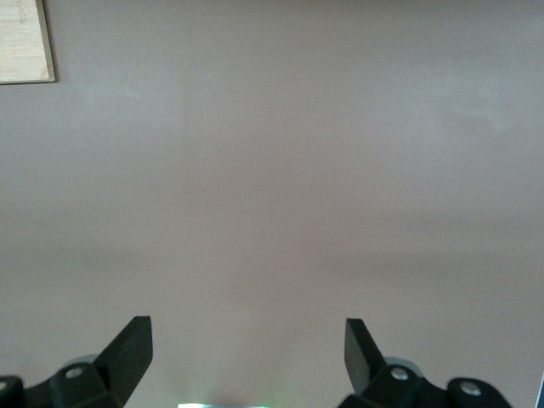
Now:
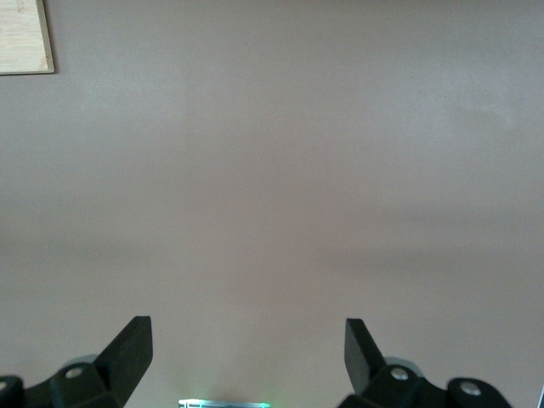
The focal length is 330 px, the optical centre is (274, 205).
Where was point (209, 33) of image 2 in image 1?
[206, 42]
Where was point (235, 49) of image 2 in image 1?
[231, 57]
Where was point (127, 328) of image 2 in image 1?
on the gripper
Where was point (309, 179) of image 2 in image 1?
[305, 183]
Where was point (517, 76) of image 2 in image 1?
[506, 81]
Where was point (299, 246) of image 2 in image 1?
[296, 250]
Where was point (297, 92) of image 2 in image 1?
[292, 98]
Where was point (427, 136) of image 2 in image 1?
[420, 140]
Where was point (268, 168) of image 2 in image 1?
[264, 173]
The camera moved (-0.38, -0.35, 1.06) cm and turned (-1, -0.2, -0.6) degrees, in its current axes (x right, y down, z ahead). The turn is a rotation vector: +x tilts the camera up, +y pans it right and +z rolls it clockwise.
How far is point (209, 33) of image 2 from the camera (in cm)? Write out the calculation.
In image 1: (206, 42)
Lens distortion: small
Without the rotation = (206, 42) rotated by (1, 0.2, 0.6) degrees = (208, 34)
Shift in x = 208 - 209 = -1 px, too small to triangulate
Depth ~ 53.8 cm
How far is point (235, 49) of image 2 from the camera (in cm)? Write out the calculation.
In image 1: (231, 57)
Lens distortion: small
Without the rotation = (231, 57) rotated by (1, 0.2, 0.6) degrees = (233, 50)
Shift in x = 233 - 235 = -2 px, too small to triangulate
Depth ~ 54.4 cm
